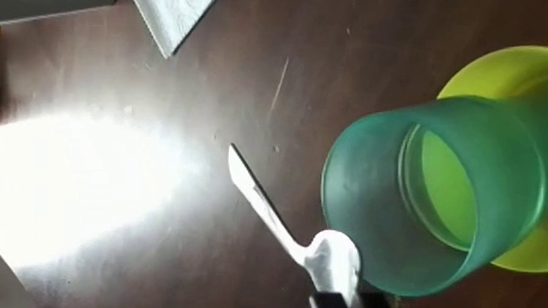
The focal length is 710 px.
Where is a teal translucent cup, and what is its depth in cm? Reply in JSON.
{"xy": [431, 209], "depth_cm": 38.1}
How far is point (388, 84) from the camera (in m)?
0.480
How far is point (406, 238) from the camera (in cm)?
37.7
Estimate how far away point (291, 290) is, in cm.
62.3
